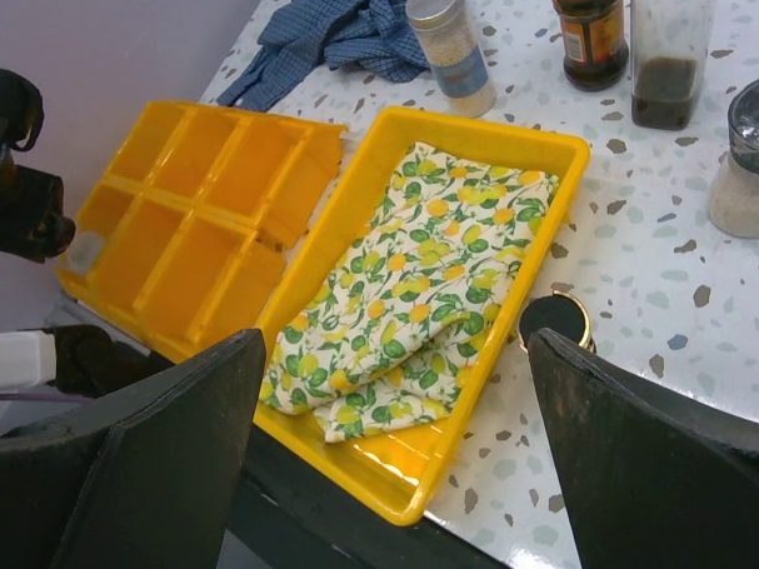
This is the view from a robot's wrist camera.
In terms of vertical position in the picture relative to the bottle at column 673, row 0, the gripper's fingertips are further down.
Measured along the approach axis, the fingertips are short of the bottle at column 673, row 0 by 12.2 in.
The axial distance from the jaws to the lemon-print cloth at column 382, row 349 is 6.2 in.
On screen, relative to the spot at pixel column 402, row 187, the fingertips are lower.
